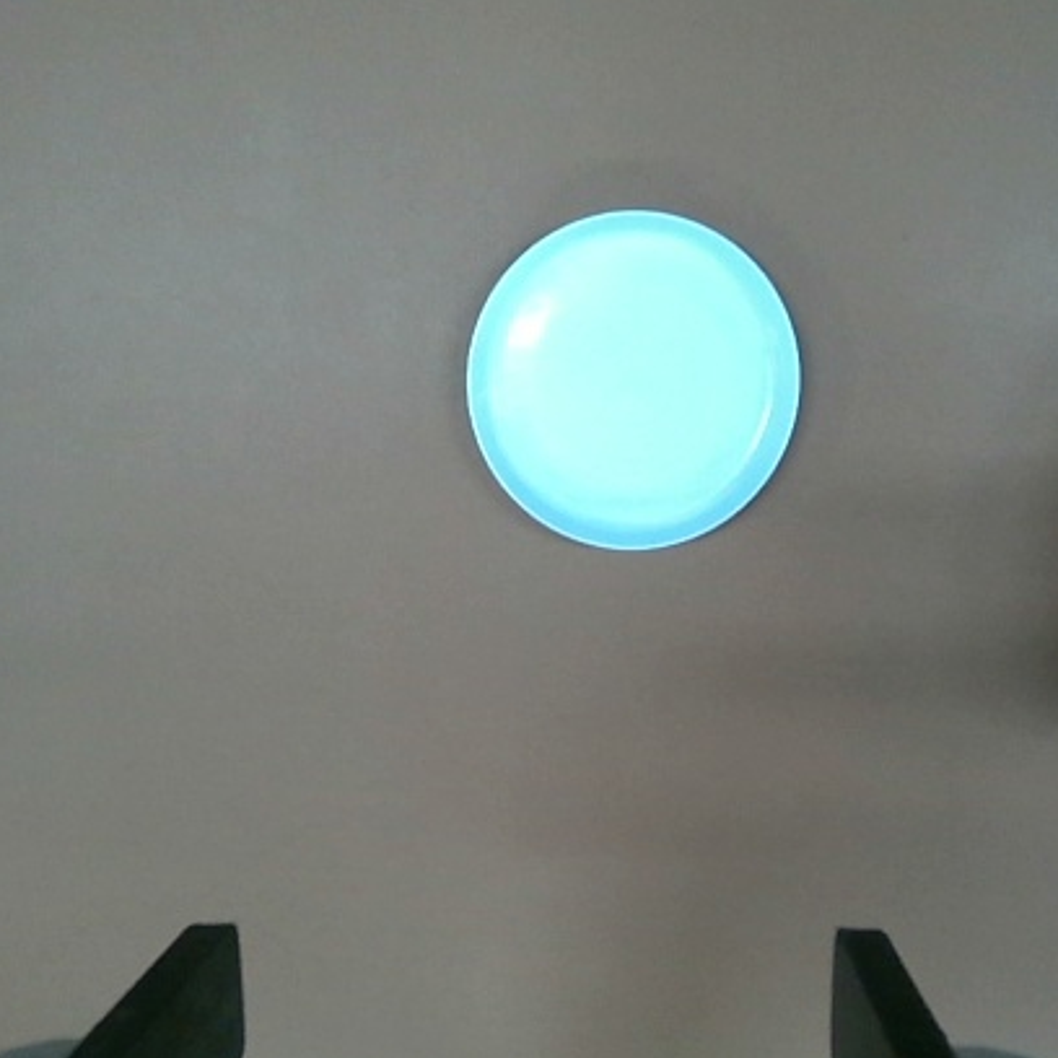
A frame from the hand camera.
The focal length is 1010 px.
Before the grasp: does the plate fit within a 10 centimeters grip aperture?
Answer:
No
